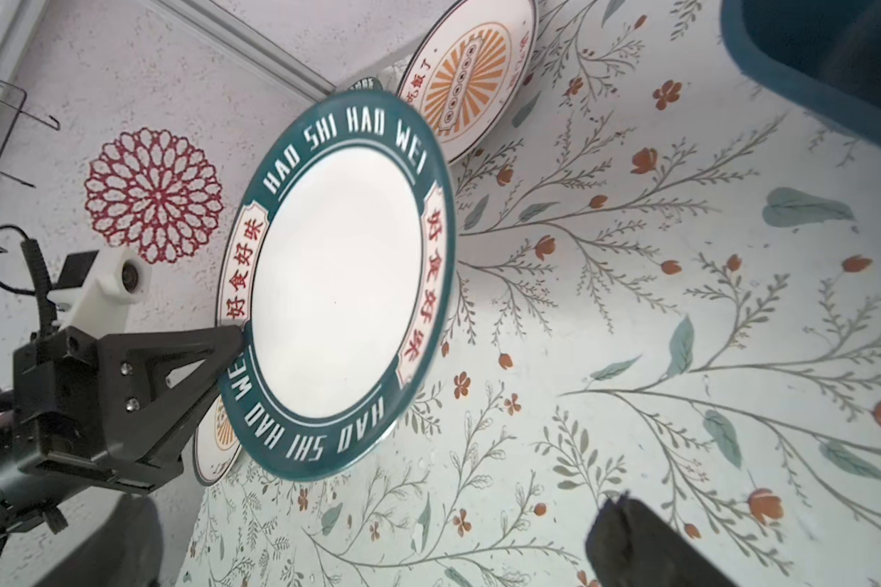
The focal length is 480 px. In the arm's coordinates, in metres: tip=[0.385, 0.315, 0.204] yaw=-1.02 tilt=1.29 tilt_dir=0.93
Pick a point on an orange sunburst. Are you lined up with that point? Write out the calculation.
Orange sunburst: at (471, 72)
Where the gripper would land if lowered vertically: (748, 574)
Gap right in the picture ≈ -0.068 m
Gap up in the picture ≈ 0.369 m
Picture right, in the arm's axes = (cos(yaw), sin(yaw)) = (cos(-1.02), sin(-1.02)) = (0.523, -0.852)
Picture up, in the arm's axes = (-sin(yaw), cos(yaw)) = (0.852, 0.523)
Move = gap right × picture right + gap up × picture up = -0.068 × (0.523, -0.852) + 0.369 × (0.852, 0.523) = (0.279, 0.251) m
Goal = tip + move = (0.385, 0.315) + (0.279, 0.251) = (0.664, 0.566) m
Length of the move = √(0.279² + 0.251²) = 0.375 m
Lined up (within 0.02 m)? 0.375 ≥ 0.02, so no
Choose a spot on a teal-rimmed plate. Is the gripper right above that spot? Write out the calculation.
Teal-rimmed plate: at (338, 268)
Where the gripper would land if lowered vertically: (748, 574)
Gap right in the picture ≈ -0.088 m
Gap up in the picture ≈ 0.126 m
Picture right, in the arm's axes = (cos(yaw), sin(yaw)) = (cos(-1.02), sin(-1.02)) = (0.523, -0.852)
Picture up, in the arm's axes = (-sin(yaw), cos(yaw)) = (0.852, 0.523)
Move = gap right × picture right + gap up × picture up = -0.088 × (0.523, -0.852) + 0.126 × (0.852, 0.523) = (0.061, 0.141) m
Goal = tip + move = (0.385, 0.315) + (0.061, 0.141) = (0.446, 0.456) m
Length of the move = √(0.061² + 0.141²) = 0.154 m
Lined up (within 0.02 m)? 0.154 ≥ 0.02, so no
